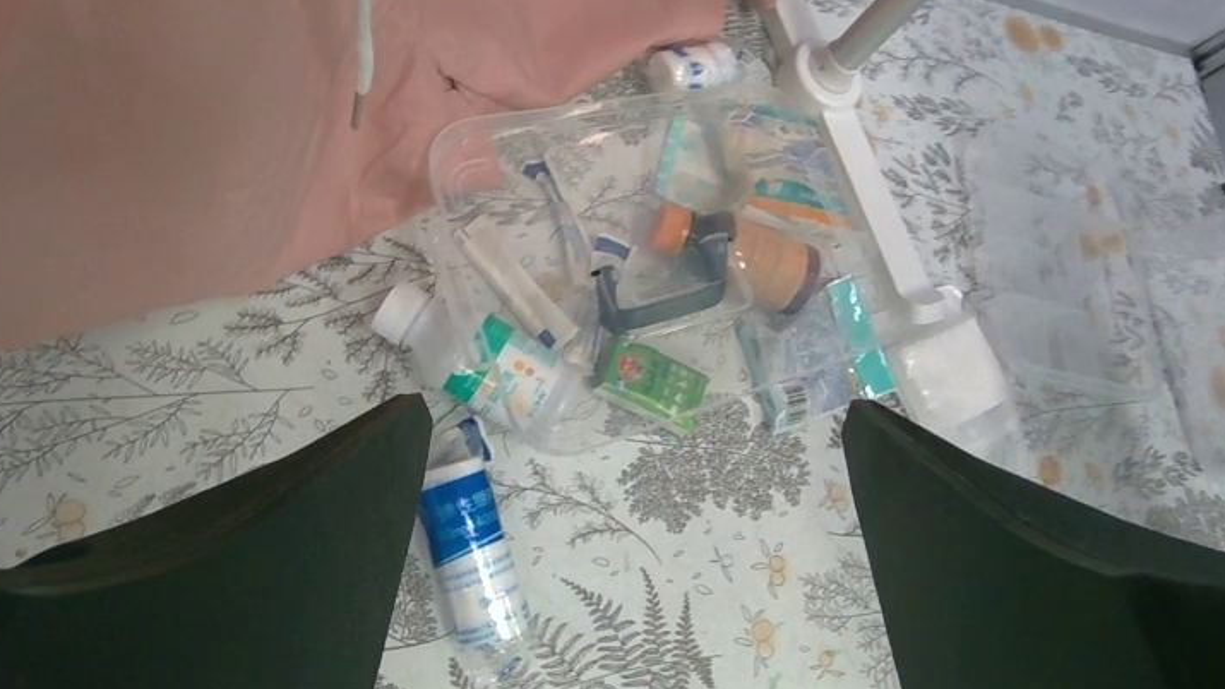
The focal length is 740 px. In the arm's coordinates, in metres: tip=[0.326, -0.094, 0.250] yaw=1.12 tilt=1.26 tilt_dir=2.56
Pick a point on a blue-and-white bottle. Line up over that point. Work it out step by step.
Blue-and-white bottle: at (466, 544)
Spot straight below the gripper: (470, 515)
Gap right in the picture ≈ -0.001 m
Gap up in the picture ≈ -0.013 m
Picture right, in the arm's axes = (cos(yaw), sin(yaw)) = (cos(1.12), sin(1.12)) = (0.436, 0.900)
Picture up, in the arm's axes = (-sin(yaw), cos(yaw)) = (-0.900, 0.436)
Move = gap right × picture right + gap up × picture up = -0.001 × (0.436, 0.900) + (-0.013) × (-0.900, 0.436) = (0.011, -0.007) m
New position = tip + move = (0.326, -0.094) + (0.011, -0.007) = (0.337, -0.101) m
Distance to move = √(0.011² + (-0.007)²) = 0.013 m
Lined up before moving (within 0.02 m)? 0.013 < 0.02, so yes
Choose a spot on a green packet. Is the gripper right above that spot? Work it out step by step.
Green packet: at (646, 383)
Spot straight below the gripper: (470, 515)
Gap right in the picture ≈ 0.090 m
Gap up in the picture ≈ 0.074 m
Picture right, in the arm's axes = (cos(yaw), sin(yaw)) = (cos(1.12), sin(1.12)) = (0.436, 0.900)
Picture up, in the arm's axes = (-sin(yaw), cos(yaw)) = (-0.900, 0.436)
Move = gap right × picture right + gap up × picture up = 0.090 × (0.436, 0.900) + 0.074 × (-0.900, 0.436) = (-0.027, 0.113) m
New position = tip + move = (0.326, -0.094) + (-0.027, 0.113) = (0.299, 0.019) m
Distance to move = √((-0.027)² + 0.113²) = 0.116 m
Lined up (within 0.02 m)? 0.116 ≥ 0.02, so no
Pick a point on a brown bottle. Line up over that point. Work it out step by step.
Brown bottle: at (770, 261)
Spot straight below the gripper: (470, 515)
Gap right in the picture ≈ 0.154 m
Gap up in the picture ≈ 0.147 m
Picture right, in the arm's axes = (cos(yaw), sin(yaw)) = (cos(1.12), sin(1.12)) = (0.436, 0.900)
Picture up, in the arm's axes = (-sin(yaw), cos(yaw)) = (-0.900, 0.436)
Move = gap right × picture right + gap up × picture up = 0.154 × (0.436, 0.900) + 0.147 × (-0.900, 0.436) = (-0.065, 0.203) m
New position = tip + move = (0.326, -0.094) + (-0.065, 0.203) = (0.261, 0.109) m
Distance to move = √((-0.065)² + 0.203²) = 0.213 m
Lined up before moving (within 0.02 m)? 0.213 ≥ 0.02, so no
